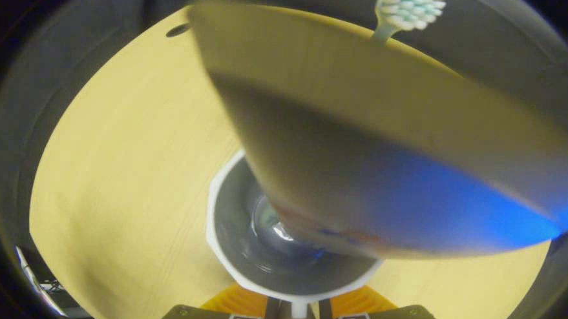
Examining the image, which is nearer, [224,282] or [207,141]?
[224,282]

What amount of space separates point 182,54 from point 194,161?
0.681 ft

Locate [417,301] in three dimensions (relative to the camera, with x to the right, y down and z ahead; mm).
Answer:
(134, 163, 128)

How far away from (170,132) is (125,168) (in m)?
0.078

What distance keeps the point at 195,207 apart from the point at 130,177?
99 mm

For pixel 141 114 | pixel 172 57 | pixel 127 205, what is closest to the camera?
pixel 127 205

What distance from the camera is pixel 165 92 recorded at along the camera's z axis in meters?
0.227

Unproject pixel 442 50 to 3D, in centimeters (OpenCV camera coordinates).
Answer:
(29.4, -24.7, 25.2)

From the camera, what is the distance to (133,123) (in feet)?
0.698

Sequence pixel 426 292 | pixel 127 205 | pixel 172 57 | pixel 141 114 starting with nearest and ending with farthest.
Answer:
pixel 426 292 → pixel 127 205 → pixel 141 114 → pixel 172 57

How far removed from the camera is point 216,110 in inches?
8.32

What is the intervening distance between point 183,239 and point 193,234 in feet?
0.043

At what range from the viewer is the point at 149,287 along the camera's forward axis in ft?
0.482

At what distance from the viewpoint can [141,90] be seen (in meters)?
0.233

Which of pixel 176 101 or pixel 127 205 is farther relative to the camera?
pixel 176 101

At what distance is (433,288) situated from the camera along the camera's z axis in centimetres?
13.1

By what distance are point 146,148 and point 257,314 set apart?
21.8cm

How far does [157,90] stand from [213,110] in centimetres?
10.8

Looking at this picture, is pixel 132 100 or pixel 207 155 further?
pixel 132 100

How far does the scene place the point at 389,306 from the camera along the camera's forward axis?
59mm

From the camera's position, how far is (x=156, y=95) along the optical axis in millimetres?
226

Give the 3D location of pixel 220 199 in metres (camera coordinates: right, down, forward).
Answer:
(-0.023, 0.016, 0.071)

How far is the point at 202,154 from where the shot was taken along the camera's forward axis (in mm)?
194
